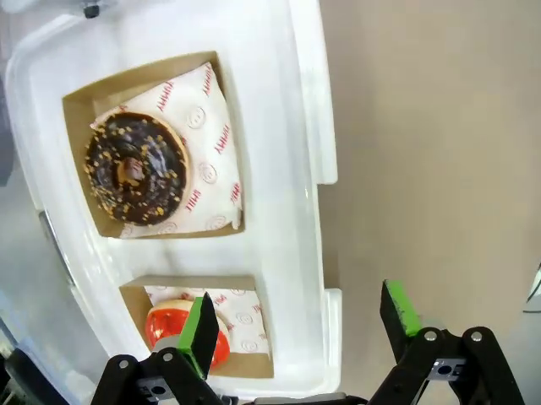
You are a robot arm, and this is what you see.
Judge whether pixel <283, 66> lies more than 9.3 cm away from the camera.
Yes.
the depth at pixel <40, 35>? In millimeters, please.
About 193 mm.
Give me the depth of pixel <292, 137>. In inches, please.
About 8.8 in.
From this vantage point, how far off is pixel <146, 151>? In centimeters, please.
About 21.2 cm.
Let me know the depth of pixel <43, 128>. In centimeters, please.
About 24.8 cm.
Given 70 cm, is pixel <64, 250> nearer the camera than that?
Yes.
